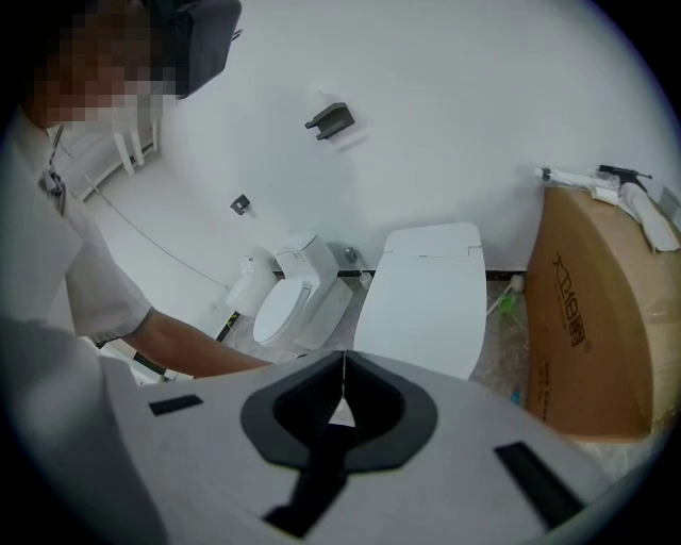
* **camera-to-point (245, 196) distance:** 120.3 centimeters.
* **camera-to-point (426, 160) distance:** 53.3 centimeters.
* **camera-to-point (219, 243) distance:** 201.1 centimeters.
* **camera-to-point (480, 367) distance:** 57.8 centimeters.
* **camera-to-point (217, 145) distance:** 83.9 centimeters.
* **camera-to-point (480, 326) distance:** 34.0 centimeters.
* **estimated depth of point (404, 132):** 48.6 centimeters.
